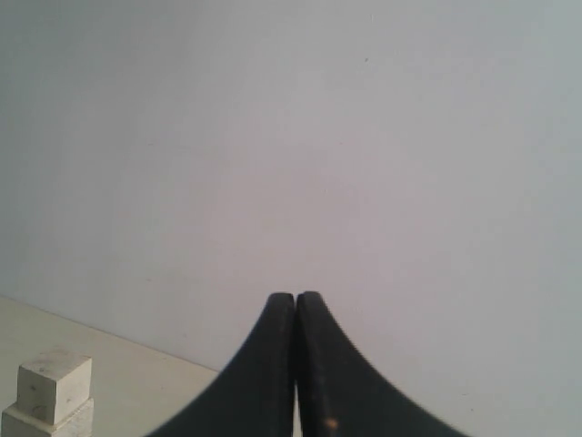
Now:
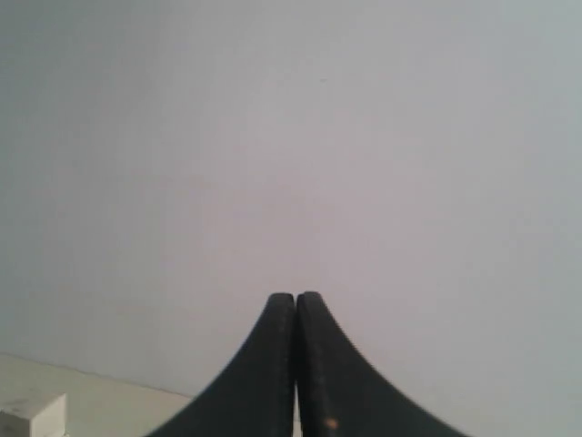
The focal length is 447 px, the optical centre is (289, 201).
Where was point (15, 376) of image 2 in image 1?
[41, 332]
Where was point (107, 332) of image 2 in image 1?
[133, 299]
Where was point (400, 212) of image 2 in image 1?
[443, 205]
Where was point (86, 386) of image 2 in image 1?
[109, 349]
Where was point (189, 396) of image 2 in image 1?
[209, 369]
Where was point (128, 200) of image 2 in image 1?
[163, 169]
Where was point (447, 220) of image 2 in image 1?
[494, 218]
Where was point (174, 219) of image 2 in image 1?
[207, 193]
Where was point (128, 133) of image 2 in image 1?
[168, 101]
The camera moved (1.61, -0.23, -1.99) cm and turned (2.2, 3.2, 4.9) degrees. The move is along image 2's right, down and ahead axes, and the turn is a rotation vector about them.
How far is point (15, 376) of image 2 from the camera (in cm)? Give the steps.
Match in image 1: (41, 332)
Lens distortion: small
Corrected for the turn = (41, 332) rotated by (-2.2, -3.2, -4.9) degrees = (17, 378)
Parallax in x = 17 − 15 = 2 px, too small to triangulate
Estimated depth ≈ 78.8 cm
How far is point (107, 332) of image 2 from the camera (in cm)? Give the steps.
Match in image 1: (133, 299)
Lens distortion: small
Corrected for the turn = (133, 299) rotated by (-2.2, -3.2, -4.9) degrees = (113, 334)
Parallax in x = 113 − 107 = 6 px, too small to triangulate
Estimated depth ≈ 80.3 cm
